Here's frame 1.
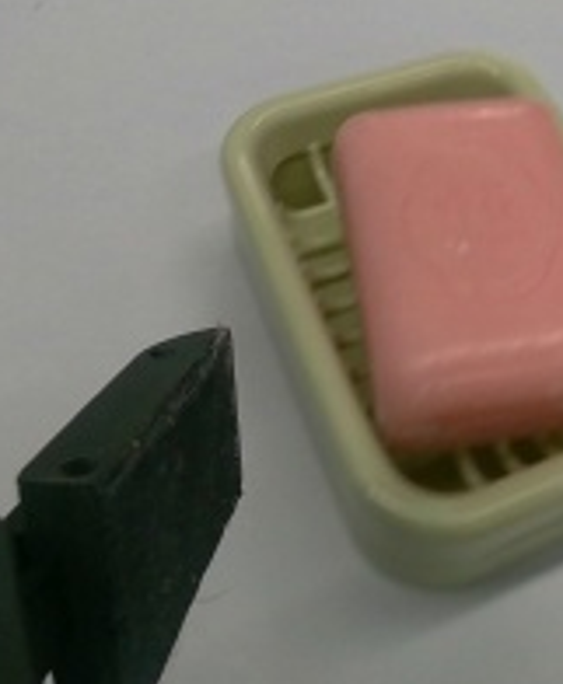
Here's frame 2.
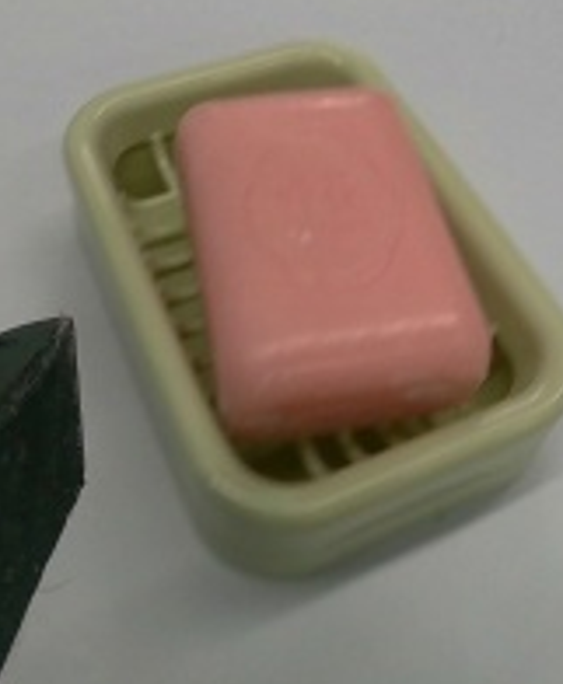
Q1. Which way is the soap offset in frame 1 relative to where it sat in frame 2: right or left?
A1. right

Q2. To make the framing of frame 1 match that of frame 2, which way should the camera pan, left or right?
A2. right

